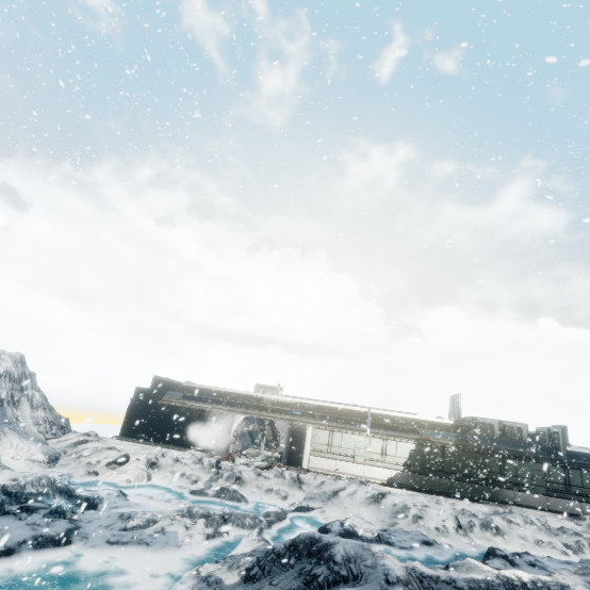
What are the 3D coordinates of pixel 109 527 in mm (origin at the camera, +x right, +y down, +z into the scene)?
(-5877, 7492, 11126)

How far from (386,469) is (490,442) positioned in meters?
6.83

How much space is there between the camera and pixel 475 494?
2009 centimetres

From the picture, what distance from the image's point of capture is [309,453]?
23.0m

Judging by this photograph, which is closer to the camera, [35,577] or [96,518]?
[35,577]

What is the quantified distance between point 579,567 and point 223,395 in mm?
23216

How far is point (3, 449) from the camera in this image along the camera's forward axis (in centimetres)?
1818

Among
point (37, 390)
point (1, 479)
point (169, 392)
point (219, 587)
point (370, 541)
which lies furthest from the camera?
point (169, 392)

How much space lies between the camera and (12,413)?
70.2 ft

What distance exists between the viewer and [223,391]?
28.5 metres

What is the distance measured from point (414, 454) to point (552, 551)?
314 inches

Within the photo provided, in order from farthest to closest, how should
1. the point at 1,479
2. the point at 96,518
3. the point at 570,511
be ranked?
the point at 570,511 → the point at 1,479 → the point at 96,518

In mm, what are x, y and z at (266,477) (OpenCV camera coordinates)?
(-1530, 10509, 19362)

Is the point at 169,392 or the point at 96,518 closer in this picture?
the point at 96,518

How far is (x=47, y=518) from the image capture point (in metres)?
10.6

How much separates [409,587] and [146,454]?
17625mm

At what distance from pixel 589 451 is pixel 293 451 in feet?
141

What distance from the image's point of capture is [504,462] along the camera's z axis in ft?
66.8

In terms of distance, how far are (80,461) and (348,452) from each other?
15.6 metres

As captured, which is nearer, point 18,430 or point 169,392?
point 18,430

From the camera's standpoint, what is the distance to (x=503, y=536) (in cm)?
1541

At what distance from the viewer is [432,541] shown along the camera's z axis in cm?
1416

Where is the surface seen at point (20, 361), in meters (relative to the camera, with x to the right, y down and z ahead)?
(-18.34, 4.63, 23.96)
